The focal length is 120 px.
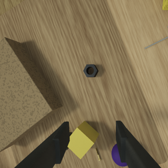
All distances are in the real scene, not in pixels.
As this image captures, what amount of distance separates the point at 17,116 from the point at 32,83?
0.08 m

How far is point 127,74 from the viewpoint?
23.9 cm

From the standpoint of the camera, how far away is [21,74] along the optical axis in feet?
0.90

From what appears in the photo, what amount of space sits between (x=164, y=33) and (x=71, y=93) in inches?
8.75

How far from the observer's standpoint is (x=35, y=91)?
263 millimetres

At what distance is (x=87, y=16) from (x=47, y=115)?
8.90 inches

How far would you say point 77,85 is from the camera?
0.28 m

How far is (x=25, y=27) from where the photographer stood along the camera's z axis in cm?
31.9

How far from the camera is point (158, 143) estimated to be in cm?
22.2

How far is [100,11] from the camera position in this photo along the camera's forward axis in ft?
0.84

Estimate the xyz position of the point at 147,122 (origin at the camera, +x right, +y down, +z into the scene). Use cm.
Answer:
(12.3, 7.5, 22.8)

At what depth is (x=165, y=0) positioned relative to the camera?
0.645 ft

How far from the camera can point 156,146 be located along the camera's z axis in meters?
0.22

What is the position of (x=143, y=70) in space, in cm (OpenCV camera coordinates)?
(11.6, -2.6, 23.0)

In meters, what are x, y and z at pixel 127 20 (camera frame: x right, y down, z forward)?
(0.086, -0.126, 0.239)
